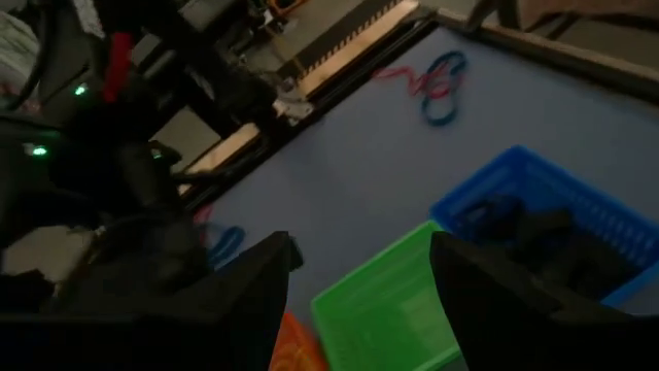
Operator: Where does the green basket at pixel (381, 318) sit relative to the end effector, in its frame, along all three axes? Spell it out.
Robot: Right four centimetres, down twenty centimetres, forward nineteen centimetres
Operator: How much does the wrist need to advance for the fingertips to be even with the blue basket at pixel (520, 175)? Spell it out.
Robot: Twenty-three centimetres
Operator: Where does the blue basket at pixel (520, 175) sit laterally compared with the fingertips? Spell it out.
Robot: Right eighteen centimetres
